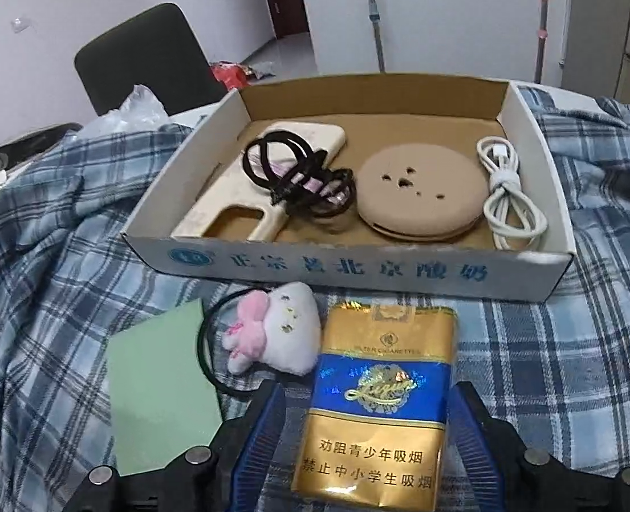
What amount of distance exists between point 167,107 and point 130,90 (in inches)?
5.45

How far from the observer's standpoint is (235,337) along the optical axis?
16.1 cm

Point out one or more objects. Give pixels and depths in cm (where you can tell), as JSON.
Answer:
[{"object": "beige phone case", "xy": [251, 190], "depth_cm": 23.1}, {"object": "white cable", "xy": [510, 196]}, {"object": "plaid cloth", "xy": [621, 373], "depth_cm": 11.0}, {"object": "shallow cardboard box", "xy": [353, 264], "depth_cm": 15.6}, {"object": "green card", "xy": [159, 395], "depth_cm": 15.3}]

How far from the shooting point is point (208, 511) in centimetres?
5.9

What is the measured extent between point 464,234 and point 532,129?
87mm

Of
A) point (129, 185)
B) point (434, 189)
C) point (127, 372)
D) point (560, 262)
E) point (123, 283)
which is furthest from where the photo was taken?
point (129, 185)

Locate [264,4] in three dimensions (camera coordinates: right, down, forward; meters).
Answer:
(-0.662, -2.829, 3.163)

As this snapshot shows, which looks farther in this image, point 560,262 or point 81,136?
point 81,136

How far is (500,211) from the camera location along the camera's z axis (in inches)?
7.00

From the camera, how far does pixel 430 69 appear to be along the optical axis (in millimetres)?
1135

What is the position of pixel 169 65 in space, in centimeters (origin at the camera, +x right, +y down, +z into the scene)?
(-44.1, -56.5, 86.2)

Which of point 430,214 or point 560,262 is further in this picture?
point 430,214

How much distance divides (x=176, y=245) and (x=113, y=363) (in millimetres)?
77

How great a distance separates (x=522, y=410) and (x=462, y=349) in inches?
1.56

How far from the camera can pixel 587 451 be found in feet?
0.32

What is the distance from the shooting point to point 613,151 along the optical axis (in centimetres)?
17.5

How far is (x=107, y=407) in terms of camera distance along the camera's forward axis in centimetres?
16.3

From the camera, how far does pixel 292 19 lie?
3320 millimetres
